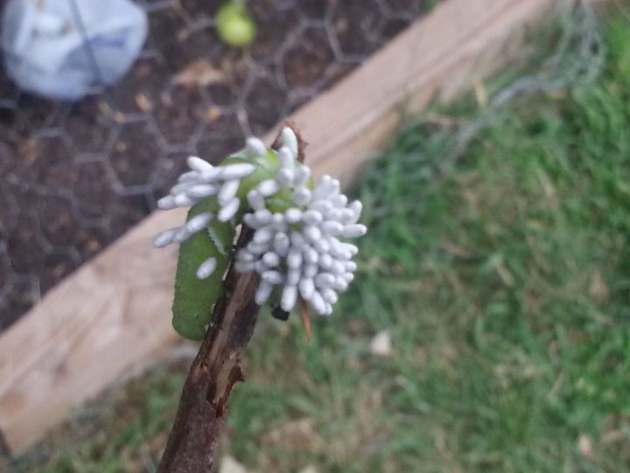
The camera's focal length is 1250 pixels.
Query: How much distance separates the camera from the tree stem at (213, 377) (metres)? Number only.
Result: 0.251
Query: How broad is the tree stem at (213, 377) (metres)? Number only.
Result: 0.011
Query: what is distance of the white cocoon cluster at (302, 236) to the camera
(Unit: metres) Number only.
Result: 0.232
